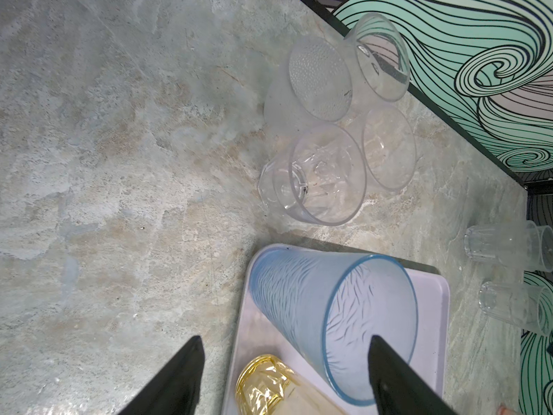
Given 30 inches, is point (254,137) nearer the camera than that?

Yes.

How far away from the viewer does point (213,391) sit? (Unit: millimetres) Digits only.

230

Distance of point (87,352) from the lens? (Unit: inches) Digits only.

7.5

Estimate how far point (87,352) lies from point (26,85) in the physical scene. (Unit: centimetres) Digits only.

19.9

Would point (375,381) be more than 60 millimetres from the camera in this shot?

Yes.

